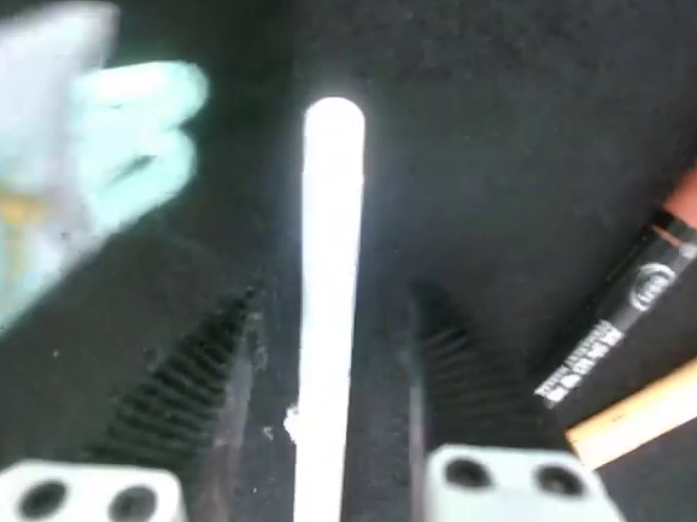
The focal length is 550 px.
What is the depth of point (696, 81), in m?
0.115
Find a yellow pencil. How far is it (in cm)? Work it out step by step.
Pixel: (651, 406)
Edge pixels: (640, 389), (665, 432)
Size in the image = √((665 - 640)² + (432 - 389)²) = 50 px
Physical size ≈ 1.3 cm
Depth = focal length · physical size / size in the image = 550 · 1.3 / 50 = 14.3 cm
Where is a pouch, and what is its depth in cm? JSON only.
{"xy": [30, 185], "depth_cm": 12.5}
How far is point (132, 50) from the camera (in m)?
0.114
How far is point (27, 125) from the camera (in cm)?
12.0
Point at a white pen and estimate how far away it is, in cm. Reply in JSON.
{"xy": [332, 221], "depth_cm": 11.4}
